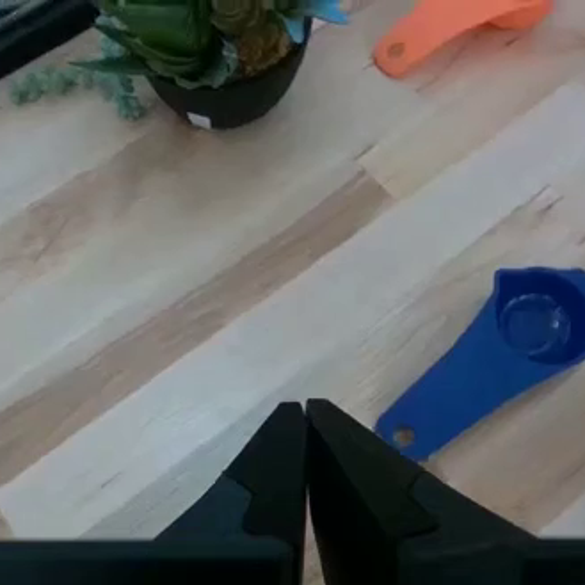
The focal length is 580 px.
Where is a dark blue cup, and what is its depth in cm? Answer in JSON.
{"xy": [496, 352], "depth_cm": 28.2}
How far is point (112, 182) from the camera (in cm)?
34.6
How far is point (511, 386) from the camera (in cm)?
27.8
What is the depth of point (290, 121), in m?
0.358
